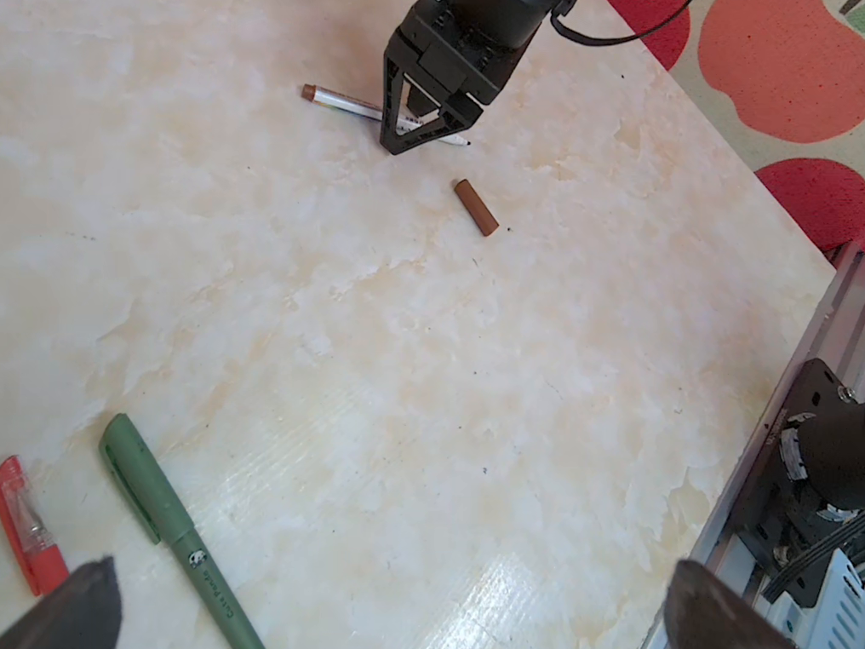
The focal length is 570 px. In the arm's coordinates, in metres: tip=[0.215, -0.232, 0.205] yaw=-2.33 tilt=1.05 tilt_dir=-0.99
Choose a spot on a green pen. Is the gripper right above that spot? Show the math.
Green pen: pixel (133, 465)
Where the gripper would land: (222, 615)
Gap right in the picture ≈ -0.047 m
Gap up in the picture ≈ 0.054 m
Picture right, in the arm's axes = (cos(yaw), sin(yaw)) = (cos(-2.33), sin(-2.33)) = (-0.688, -0.725)
Picture up, in the arm's axes = (-sin(yaw), cos(yaw)) = (0.725, -0.688)
Move = gap right × picture right + gap up × picture up = -0.047 × (-0.688, -0.725) + 0.054 × (0.725, -0.688) = (0.071, -0.003) m
Target = tip + move = (0.215, -0.232) + (0.071, -0.003) = (0.286, -0.235) m
Length of the move = √(0.071² + (-0.003)²) = 0.071 m
Lined up (within 0.02 m)? 0.071 ≥ 0.02, so no
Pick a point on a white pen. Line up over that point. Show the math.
White pen: pixel (320, 95)
Where the gripper would land: (222, 615)
Gap right in the picture ≈ 0.025 m
Gap up in the picture ≈ 0.289 m
Picture right, in the arm's axes = (cos(yaw), sin(yaw)) = (cos(-2.33), sin(-2.33)) = (-0.688, -0.725)
Picture up, in the arm's axes = (-sin(yaw), cos(yaw)) = (0.725, -0.688)
Move = gap right × picture right + gap up × picture up = 0.025 × (-0.688, -0.725) + 0.289 × (0.725, -0.688) = (0.192, -0.217) m
Target = tip + move = (0.215, -0.232) + (0.192, -0.217) = (0.407, -0.449) m
Length of the move = √(0.192² + (-0.217)²) = 0.290 m
Lined up before the move (within 0.02 m)? 0.290 ≥ 0.02, so no
